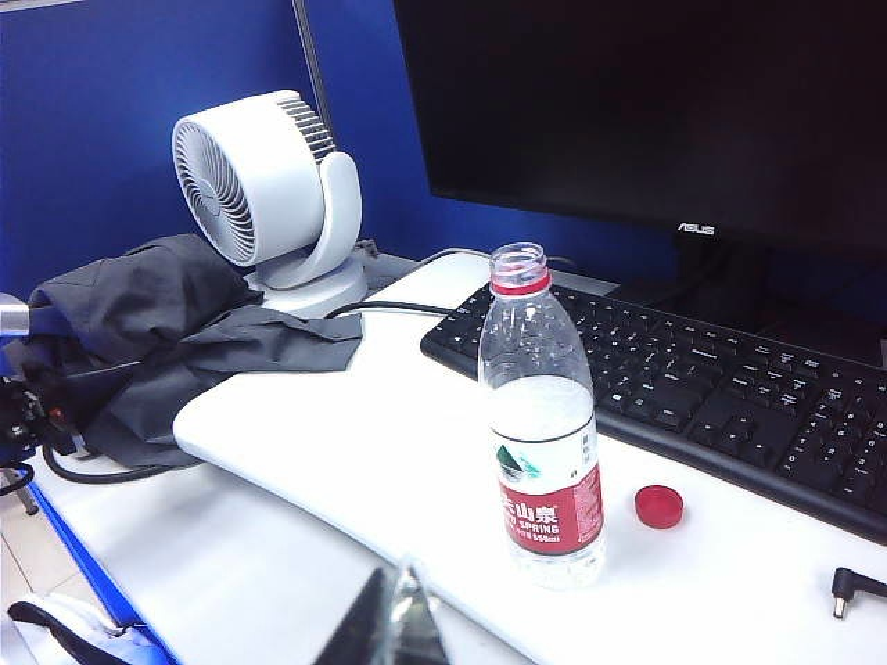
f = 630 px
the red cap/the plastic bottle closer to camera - the plastic bottle
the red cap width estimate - 32 mm
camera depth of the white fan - 733 mm
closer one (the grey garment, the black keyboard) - the black keyboard
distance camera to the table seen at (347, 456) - 550 mm
